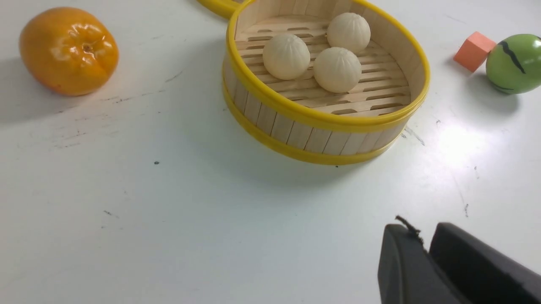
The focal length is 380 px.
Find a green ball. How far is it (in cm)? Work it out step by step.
Position in the image: (513, 60)
Endpoints: (513, 35), (513, 93)
Size in pixels = 93 - 35 = 58 px
Actual size: about 7.3 cm
Distance from the camera = focal length * actual size / size in pixels = 380 * 7.3 / 58 = 47.8 cm
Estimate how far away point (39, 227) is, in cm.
30.0
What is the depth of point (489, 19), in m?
0.676
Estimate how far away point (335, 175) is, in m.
0.390
